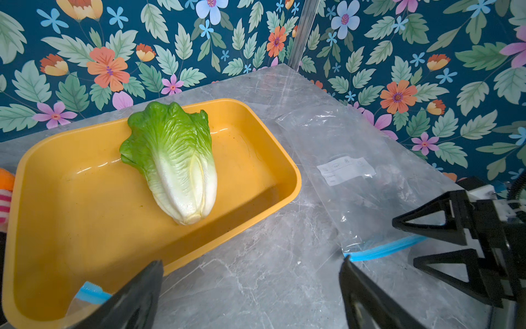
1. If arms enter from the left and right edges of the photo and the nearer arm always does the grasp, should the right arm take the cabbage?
no
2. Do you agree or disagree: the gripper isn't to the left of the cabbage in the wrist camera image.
agree
